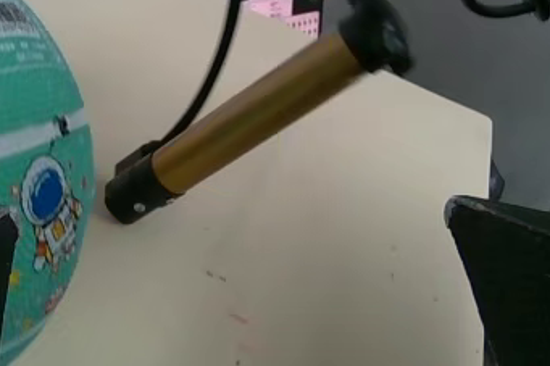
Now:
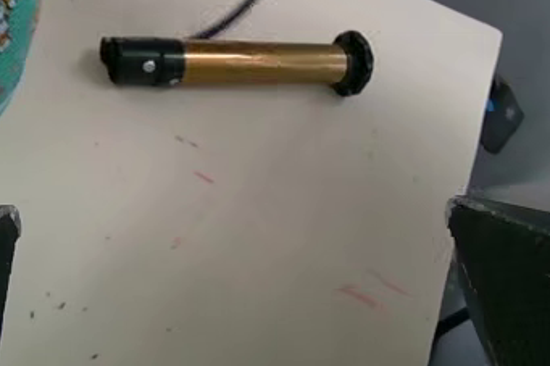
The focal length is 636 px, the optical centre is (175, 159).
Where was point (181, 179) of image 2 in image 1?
[217, 324]
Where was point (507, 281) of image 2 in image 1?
on the gripper
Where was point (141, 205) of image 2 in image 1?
[182, 360]
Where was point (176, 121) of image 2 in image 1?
[204, 253]
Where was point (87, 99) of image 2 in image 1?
[115, 234]
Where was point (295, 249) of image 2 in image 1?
out of view
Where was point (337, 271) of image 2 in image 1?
out of view
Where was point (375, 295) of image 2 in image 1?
out of view
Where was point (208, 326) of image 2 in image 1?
out of view
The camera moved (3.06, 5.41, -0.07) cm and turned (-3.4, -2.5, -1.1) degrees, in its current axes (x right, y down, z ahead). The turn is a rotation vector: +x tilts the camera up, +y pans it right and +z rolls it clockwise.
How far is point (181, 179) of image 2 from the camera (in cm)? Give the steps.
Match in image 1: (217, 324)
Lens distortion: small
Corrected for the turn = (217, 324) rotated by (3.4, 2.5, 1.1) degrees = (241, 286)
Shift in y = 286 - 179 = 107 px
Pixels from centre = 286 - 159 = 127 px
Depth = (focal length × move down - pixels from centre × move ahead) / shift = (636 × 5.41 - 127 × (-0.07)) / 107 = (3440.76 - (-8.89)) / 107 = 3449.65 / 107 = 32.2 cm
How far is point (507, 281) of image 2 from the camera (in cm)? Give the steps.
Match in image 1: it moves with the camera, so can't triangulate
Depth by eye ≈ 8.5 cm
